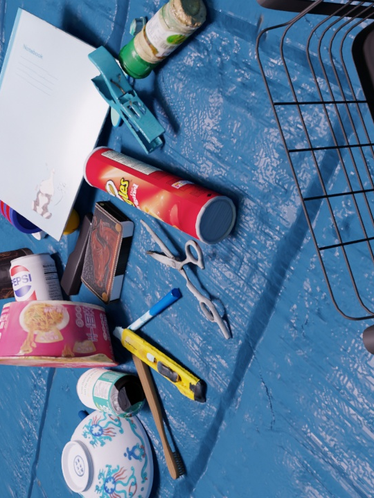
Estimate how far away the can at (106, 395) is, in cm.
83.6
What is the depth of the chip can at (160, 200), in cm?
69.8
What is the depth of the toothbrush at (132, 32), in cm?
73.9
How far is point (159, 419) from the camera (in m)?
0.778
